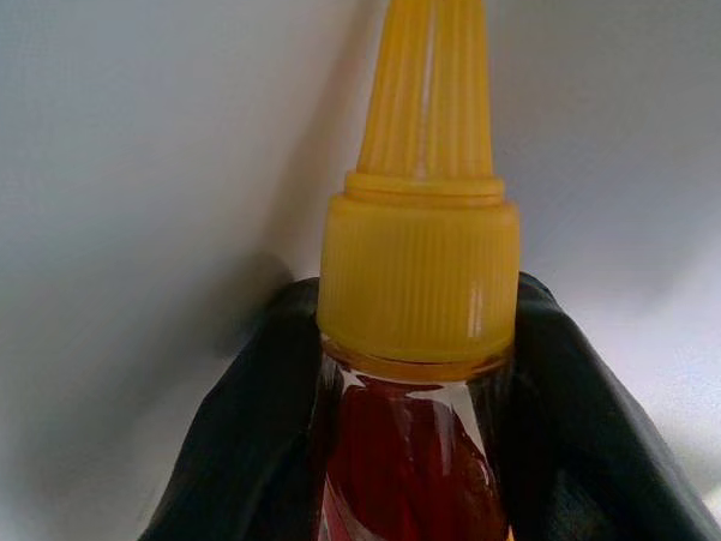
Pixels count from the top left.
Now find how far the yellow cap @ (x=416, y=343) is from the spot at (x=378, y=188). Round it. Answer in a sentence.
The spot at (x=378, y=188) and the yellow cap @ (x=416, y=343) sit about 2 centimetres from each other.
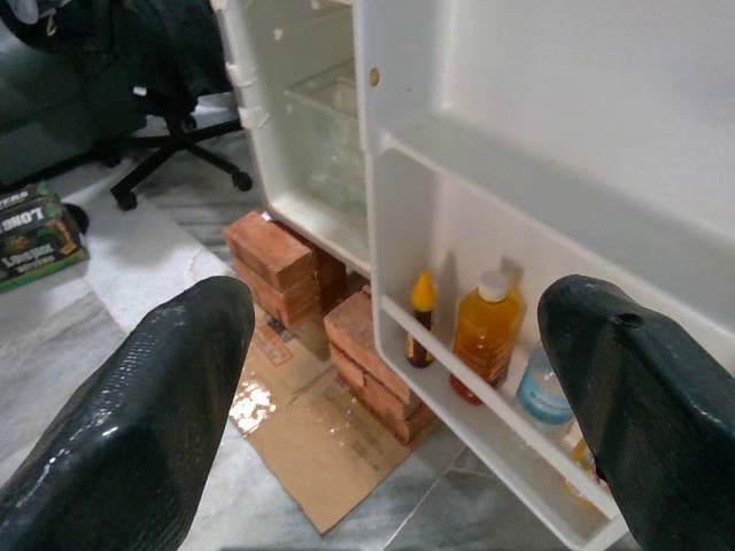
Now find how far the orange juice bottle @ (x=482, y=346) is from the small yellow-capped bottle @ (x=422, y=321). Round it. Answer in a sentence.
The small yellow-capped bottle @ (x=422, y=321) and the orange juice bottle @ (x=482, y=346) sit about 9 centimetres from each other.
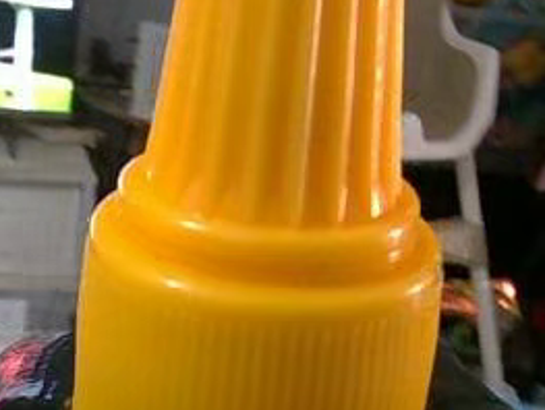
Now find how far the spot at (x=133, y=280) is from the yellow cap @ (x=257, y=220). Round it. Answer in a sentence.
The yellow cap @ (x=257, y=220) and the spot at (x=133, y=280) sit about 1 centimetre from each other.
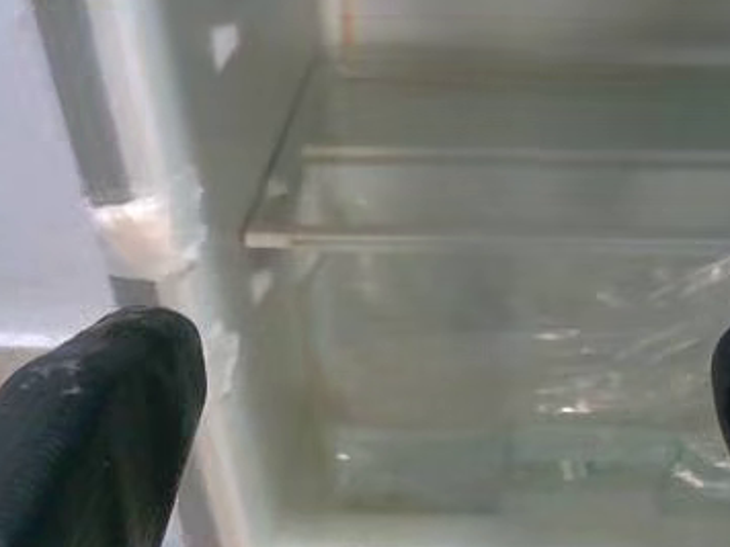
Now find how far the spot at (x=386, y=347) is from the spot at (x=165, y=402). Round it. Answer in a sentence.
The spot at (x=165, y=402) and the spot at (x=386, y=347) sit about 40 centimetres from each other.
